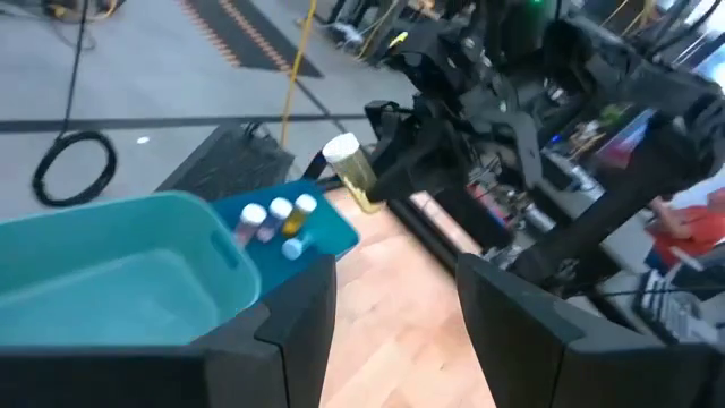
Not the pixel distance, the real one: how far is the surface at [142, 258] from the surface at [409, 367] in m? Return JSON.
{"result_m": 0.350}
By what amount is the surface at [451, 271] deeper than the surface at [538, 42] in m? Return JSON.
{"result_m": 0.403}
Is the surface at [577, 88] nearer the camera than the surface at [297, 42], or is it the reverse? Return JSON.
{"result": "surface at [577, 88]"}
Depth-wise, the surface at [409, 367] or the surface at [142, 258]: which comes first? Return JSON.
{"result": "surface at [142, 258]"}
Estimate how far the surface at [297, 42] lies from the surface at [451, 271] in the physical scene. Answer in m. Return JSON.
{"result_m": 3.446}
